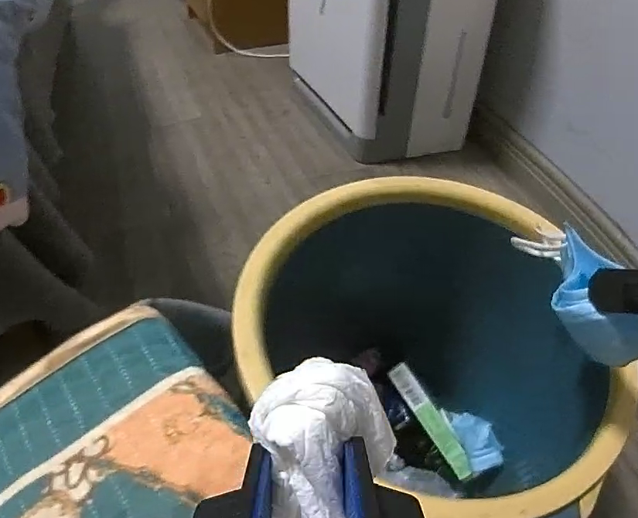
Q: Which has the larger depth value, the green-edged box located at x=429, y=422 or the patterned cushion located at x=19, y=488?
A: The green-edged box
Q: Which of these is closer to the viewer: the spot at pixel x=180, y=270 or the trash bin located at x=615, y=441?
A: The trash bin located at x=615, y=441
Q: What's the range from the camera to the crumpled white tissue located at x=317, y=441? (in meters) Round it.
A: ~0.10 m
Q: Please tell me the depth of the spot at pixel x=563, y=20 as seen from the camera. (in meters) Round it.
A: ~0.63 m
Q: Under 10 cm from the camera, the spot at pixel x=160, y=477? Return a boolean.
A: False
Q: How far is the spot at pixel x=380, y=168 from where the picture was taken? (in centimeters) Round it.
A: ~84 cm
